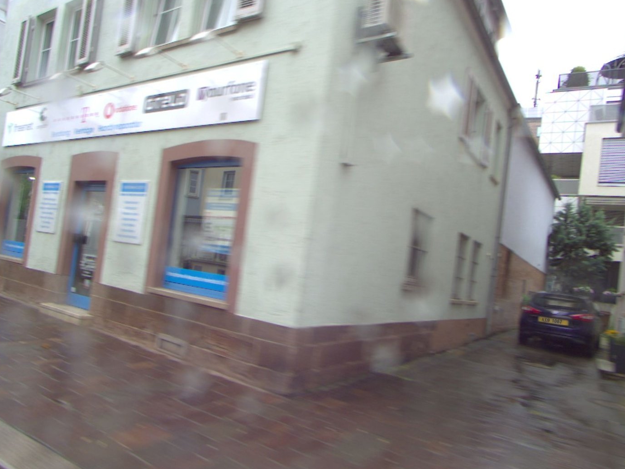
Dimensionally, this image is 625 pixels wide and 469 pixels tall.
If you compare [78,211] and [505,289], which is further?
[505,289]

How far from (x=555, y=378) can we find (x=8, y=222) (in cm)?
1118

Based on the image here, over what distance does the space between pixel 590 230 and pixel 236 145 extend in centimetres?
1995

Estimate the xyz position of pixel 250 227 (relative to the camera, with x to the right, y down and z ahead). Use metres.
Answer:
(-0.73, -0.08, 5.26)

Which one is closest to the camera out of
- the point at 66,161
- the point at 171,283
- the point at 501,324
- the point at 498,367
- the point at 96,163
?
the point at 171,283

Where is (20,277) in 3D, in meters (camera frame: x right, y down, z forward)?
(-5.52, 0.78, 8.24)

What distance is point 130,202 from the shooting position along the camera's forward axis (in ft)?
21.7

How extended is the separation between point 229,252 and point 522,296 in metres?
14.0

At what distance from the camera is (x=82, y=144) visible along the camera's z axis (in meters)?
7.58

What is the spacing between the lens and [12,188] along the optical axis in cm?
932

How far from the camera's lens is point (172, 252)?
637 centimetres

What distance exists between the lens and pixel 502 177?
40.1 ft

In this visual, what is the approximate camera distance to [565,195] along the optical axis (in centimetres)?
2609

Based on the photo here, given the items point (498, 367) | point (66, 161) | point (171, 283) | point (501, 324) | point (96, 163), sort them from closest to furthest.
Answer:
point (171, 283), point (96, 163), point (66, 161), point (498, 367), point (501, 324)

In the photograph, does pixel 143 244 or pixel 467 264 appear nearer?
pixel 143 244

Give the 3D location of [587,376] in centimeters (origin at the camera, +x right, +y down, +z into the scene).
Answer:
(533, 266, 870)

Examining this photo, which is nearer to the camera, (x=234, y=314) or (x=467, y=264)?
(x=234, y=314)

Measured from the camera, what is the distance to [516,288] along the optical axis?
15375 mm

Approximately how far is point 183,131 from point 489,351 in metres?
8.07

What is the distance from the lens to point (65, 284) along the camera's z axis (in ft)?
24.6

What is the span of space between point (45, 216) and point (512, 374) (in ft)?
28.9

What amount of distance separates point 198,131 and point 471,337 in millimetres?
8129

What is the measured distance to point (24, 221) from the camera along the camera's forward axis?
32.5 ft
